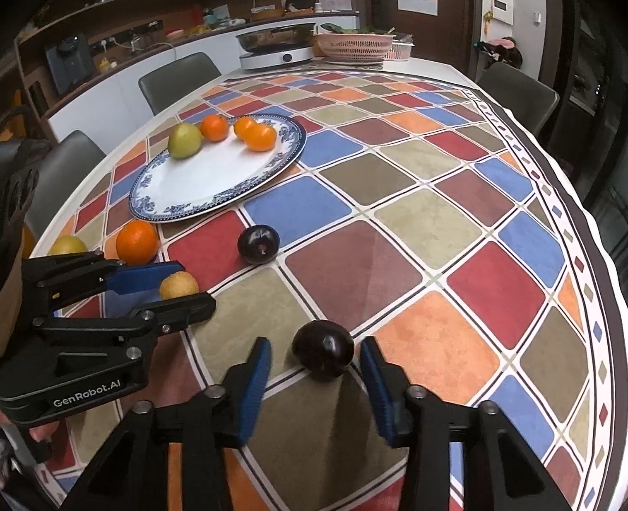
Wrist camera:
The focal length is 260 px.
The surface at (434, 236) closer than 30 cm to the lens?
(A) Yes
(B) No
A
If I'm looking through this camera, how far away is the dark plum @ (322, 350)?
(A) 53.1 cm
(B) 18.5 cm
(C) 31.4 cm
(D) 11.0 cm
D
Does the surface at (297, 229) or the surface at (195, 196) sit farther from the camera?
(A) the surface at (297, 229)
(B) the surface at (195, 196)
B
how far apart the dark plum @ (322, 350) and the surface at (169, 176)
(A) 27.3 cm
(B) 40.8 cm
A
Which is closer to the camera if you compare the surface at (368, 152) and the surface at (285, 199)?
(A) the surface at (285, 199)
(B) the surface at (368, 152)
A
